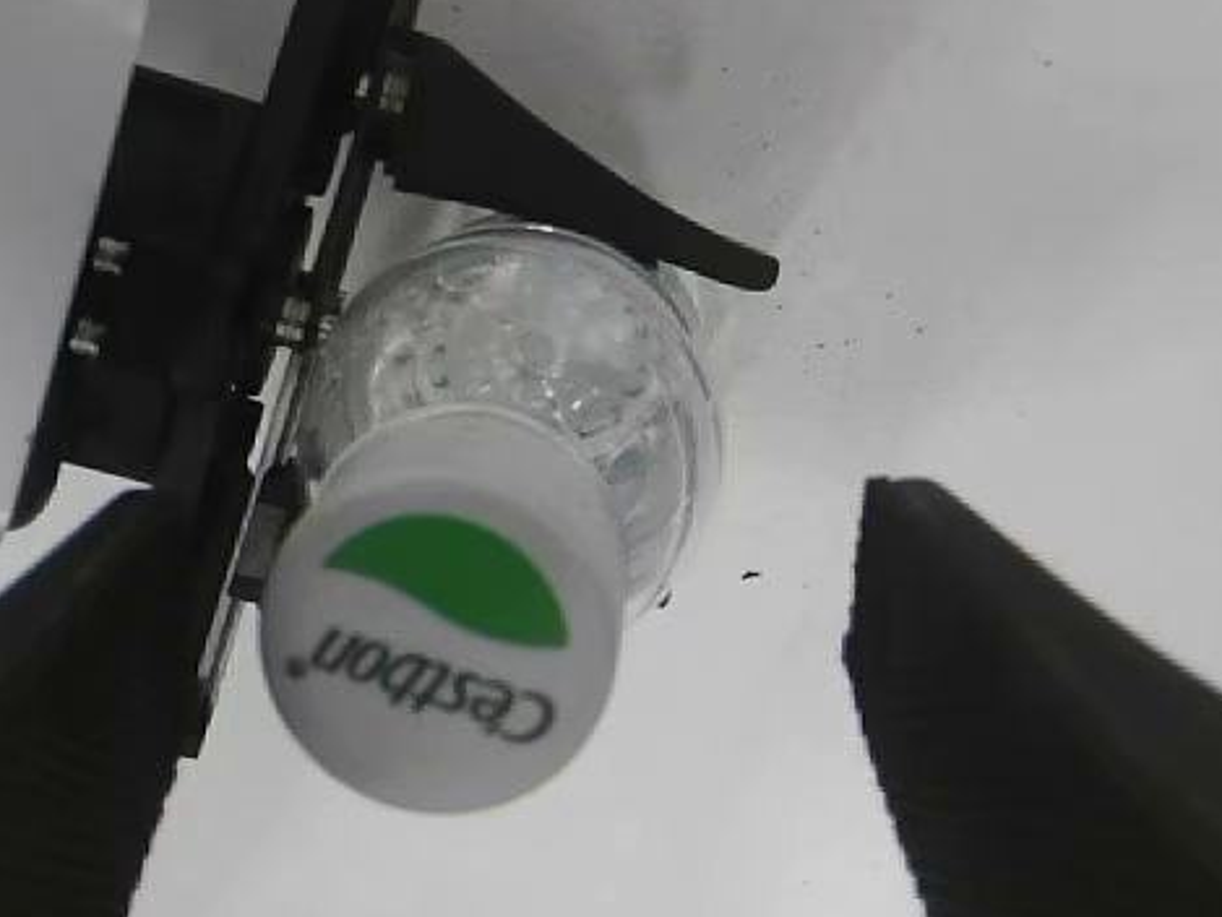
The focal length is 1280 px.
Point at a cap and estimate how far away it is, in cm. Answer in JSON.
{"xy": [441, 618], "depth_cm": 10.8}
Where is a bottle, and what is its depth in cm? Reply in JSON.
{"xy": [511, 444], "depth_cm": 11.6}
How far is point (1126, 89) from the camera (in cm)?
26.2
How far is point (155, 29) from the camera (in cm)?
28.2
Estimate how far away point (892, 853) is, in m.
0.302
